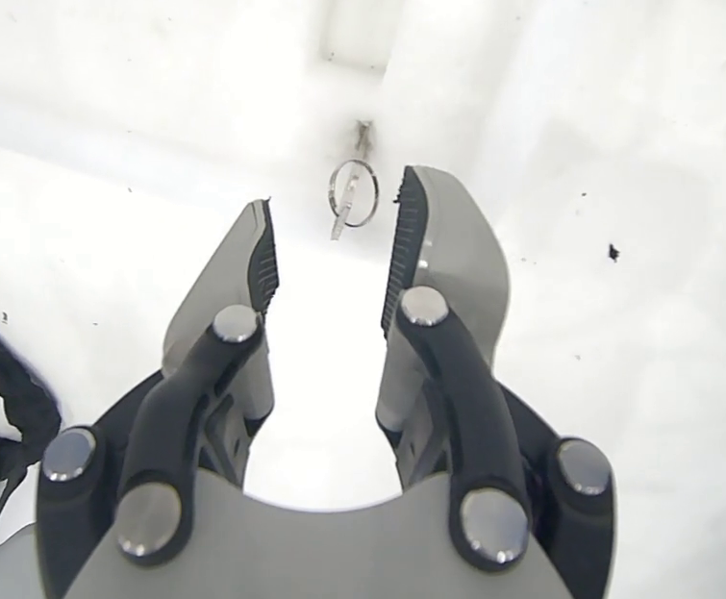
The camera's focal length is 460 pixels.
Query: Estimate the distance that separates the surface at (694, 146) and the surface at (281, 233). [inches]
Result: Roughly 6.5 inches.
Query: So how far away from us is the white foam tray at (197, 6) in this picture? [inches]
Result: That's 4.8 inches.
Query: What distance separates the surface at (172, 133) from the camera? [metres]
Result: Depth: 0.164 metres.
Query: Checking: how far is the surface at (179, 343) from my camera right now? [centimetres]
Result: Around 9.1 centimetres.
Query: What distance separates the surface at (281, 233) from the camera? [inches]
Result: About 8.2 inches from the camera.
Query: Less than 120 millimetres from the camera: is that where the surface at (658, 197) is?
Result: No
